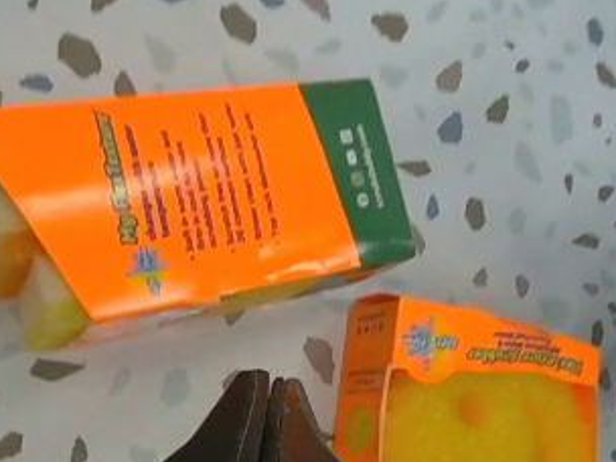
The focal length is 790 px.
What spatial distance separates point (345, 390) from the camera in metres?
0.319

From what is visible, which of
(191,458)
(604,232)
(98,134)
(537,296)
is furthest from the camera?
(604,232)

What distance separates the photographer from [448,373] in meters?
0.302

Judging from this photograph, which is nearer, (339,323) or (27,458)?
(27,458)

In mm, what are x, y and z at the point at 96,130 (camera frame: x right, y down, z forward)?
(-62, -29, 231)

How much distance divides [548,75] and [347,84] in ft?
0.594

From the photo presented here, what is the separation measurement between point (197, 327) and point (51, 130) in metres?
0.109

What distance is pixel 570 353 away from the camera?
328mm

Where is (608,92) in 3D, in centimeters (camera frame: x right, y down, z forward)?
(16.4, -7.5, 43.0)

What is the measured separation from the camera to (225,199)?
0.244m

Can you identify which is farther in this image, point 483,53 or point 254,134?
point 483,53

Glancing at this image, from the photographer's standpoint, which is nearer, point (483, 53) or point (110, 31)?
point (110, 31)

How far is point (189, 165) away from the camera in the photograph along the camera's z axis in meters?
0.241

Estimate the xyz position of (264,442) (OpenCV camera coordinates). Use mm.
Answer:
(-6, 29, 106)

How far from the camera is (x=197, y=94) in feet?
0.813

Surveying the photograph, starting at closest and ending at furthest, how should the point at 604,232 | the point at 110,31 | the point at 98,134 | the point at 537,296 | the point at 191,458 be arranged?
1. the point at 191,458
2. the point at 98,134
3. the point at 110,31
4. the point at 537,296
5. the point at 604,232

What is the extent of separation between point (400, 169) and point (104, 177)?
0.168 metres

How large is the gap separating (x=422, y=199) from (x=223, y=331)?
11.4 centimetres

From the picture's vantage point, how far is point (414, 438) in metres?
0.293

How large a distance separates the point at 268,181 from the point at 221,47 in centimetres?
10.7

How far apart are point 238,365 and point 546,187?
0.186 m

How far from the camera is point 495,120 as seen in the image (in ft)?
1.286

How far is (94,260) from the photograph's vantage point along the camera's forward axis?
222mm
